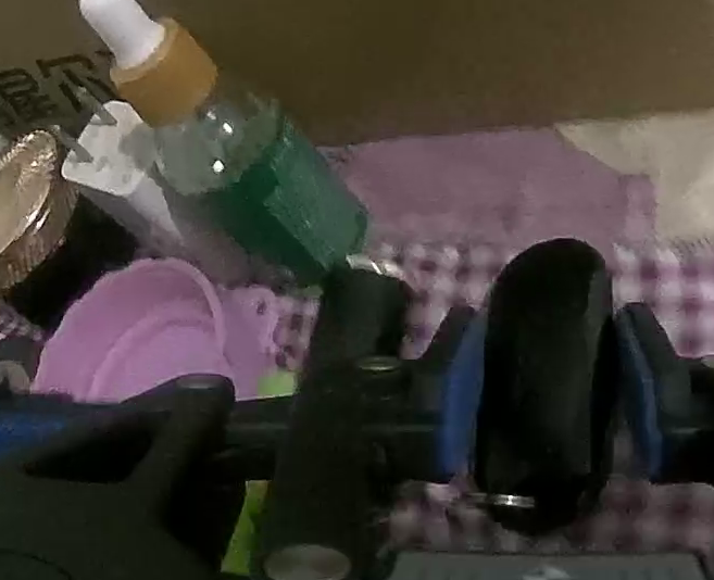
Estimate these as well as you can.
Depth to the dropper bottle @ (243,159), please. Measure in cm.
18.8 cm

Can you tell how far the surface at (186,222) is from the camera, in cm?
22.2 cm

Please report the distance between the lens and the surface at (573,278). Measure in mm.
141 mm

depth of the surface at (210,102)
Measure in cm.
18.3 cm

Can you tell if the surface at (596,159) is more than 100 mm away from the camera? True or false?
true

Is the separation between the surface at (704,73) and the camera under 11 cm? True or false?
false

